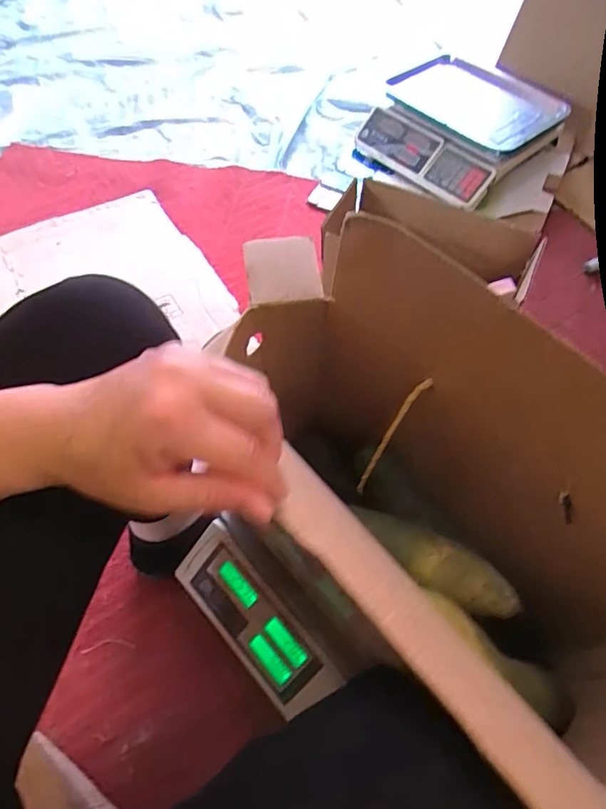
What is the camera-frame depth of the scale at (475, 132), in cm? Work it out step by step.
Opposite edges: (386, 80), (534, 155)
Actual size across the view ≈ 36.4 cm
Size in pixels = √((534 − 386)² + (155 − 80)²) = 166 px
Focal length ≈ 520 px
Depth = focal length × actual size ÷ size in pixels = 520 × 36.4 ÷ 166 = 114.0 cm
